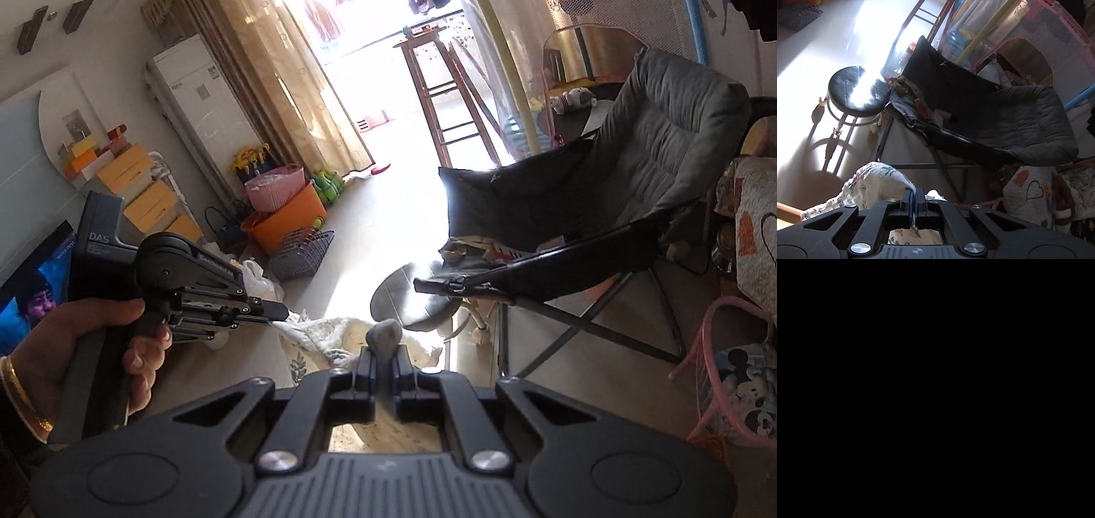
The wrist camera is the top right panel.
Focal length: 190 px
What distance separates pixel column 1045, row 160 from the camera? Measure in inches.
~27.1 in
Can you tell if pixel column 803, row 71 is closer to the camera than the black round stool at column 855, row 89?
no
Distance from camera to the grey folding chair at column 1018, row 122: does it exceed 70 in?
no
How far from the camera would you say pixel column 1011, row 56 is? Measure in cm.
~222.0 cm
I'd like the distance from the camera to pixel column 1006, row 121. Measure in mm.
~956 mm
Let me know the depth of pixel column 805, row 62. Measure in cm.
~107.0 cm
